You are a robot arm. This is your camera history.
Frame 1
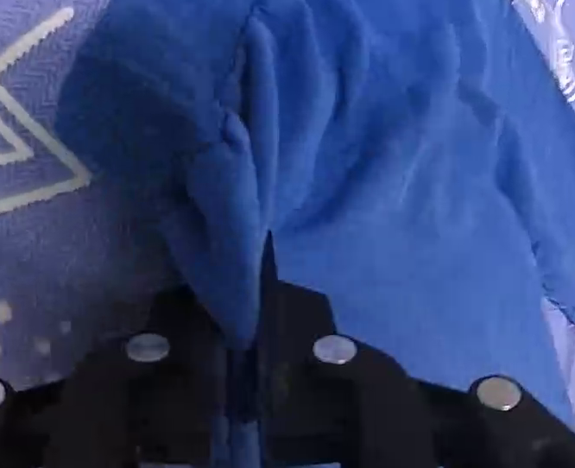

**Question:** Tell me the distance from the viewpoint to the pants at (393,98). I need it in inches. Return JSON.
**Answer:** {"value_in": 7.1}

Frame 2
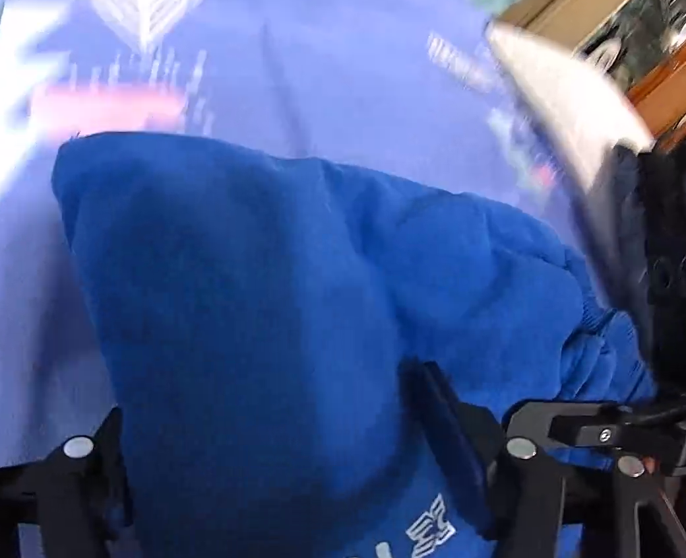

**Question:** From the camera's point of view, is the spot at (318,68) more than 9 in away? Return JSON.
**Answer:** {"value": true}

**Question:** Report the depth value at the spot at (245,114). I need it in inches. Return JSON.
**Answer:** {"value_in": 8.9}

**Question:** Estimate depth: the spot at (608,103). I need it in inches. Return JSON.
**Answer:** {"value_in": 24.7}

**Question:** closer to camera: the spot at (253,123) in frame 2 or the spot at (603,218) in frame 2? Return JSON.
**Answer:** {"value": "spot at (253,123) in frame 2"}

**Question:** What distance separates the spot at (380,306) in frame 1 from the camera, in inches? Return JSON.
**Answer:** {"value_in": 6.5}

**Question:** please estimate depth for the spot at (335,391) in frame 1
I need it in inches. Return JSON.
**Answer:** {"value_in": 3.1}

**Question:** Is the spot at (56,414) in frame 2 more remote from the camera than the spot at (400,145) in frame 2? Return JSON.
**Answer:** {"value": false}

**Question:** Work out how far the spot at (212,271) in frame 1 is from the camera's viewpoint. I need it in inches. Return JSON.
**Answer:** {"value_in": 4.3}

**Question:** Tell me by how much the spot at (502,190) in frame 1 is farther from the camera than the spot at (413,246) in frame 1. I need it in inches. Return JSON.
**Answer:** {"value_in": 2.4}

